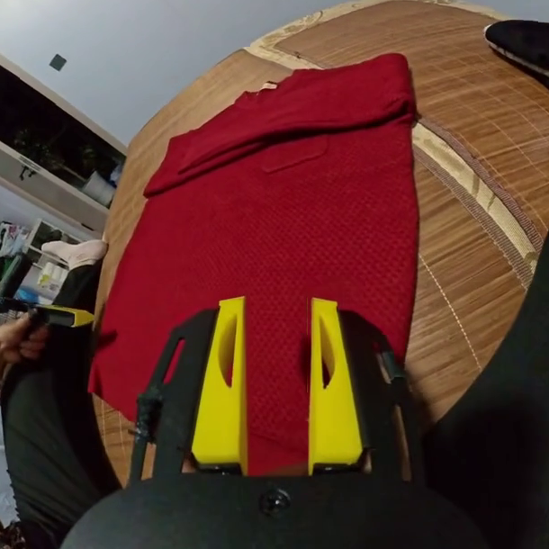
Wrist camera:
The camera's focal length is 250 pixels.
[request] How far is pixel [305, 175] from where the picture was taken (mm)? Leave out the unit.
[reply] 324
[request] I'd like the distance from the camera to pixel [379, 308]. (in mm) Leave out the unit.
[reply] 208
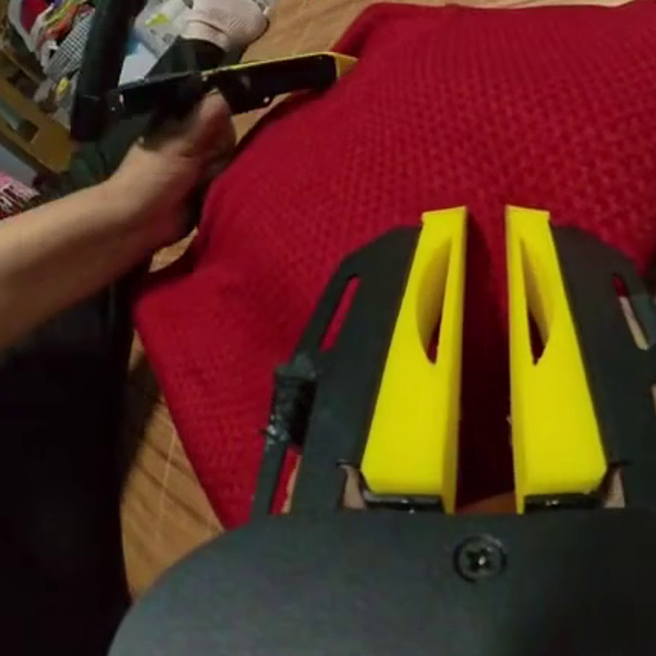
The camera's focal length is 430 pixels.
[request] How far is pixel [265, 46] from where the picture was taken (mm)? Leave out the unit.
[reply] 534
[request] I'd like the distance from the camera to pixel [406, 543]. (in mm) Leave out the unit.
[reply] 55
